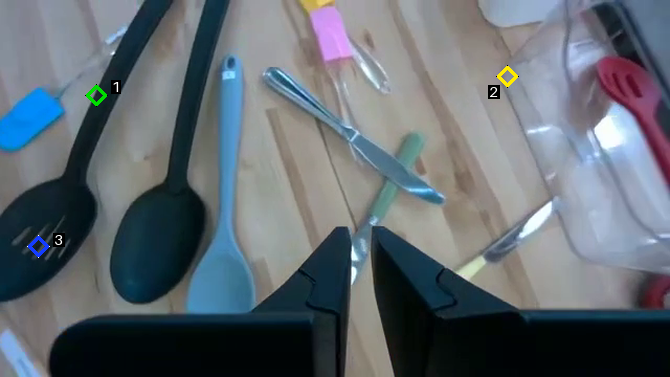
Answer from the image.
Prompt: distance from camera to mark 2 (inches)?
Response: 14.5 inches

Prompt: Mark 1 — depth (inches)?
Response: 11.8 inches

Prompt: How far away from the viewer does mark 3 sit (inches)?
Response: 10.8 inches

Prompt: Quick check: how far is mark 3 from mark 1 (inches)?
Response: 5.3 inches

